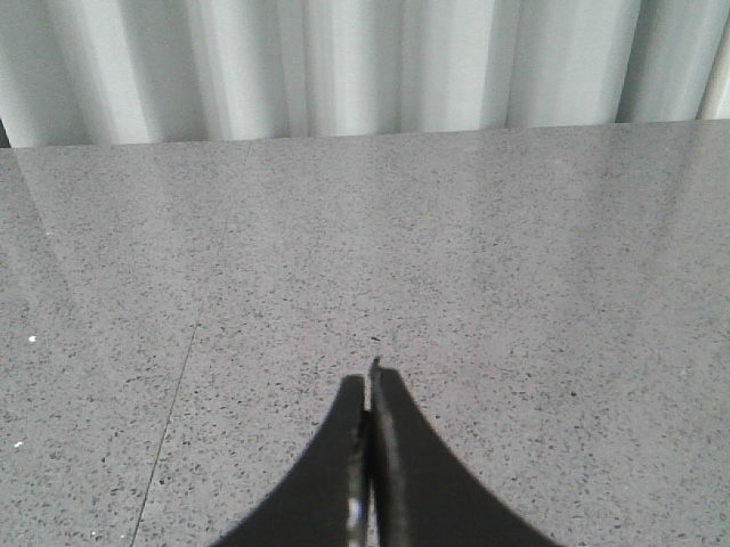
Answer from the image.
- Camera-to-point at (112, 345) range?
(A) 0.629 meters (B) 0.378 meters
- B
- Give the 3D distance separating the point at (183, 119) and the point at (564, 431).
(A) 0.281 meters (B) 0.783 meters (C) 0.557 meters (D) 0.396 meters
- C
- How far does the camera sit from the point at (240, 490)?
(A) 0.177 meters (B) 0.067 meters (C) 0.109 meters (D) 0.288 meters
- D
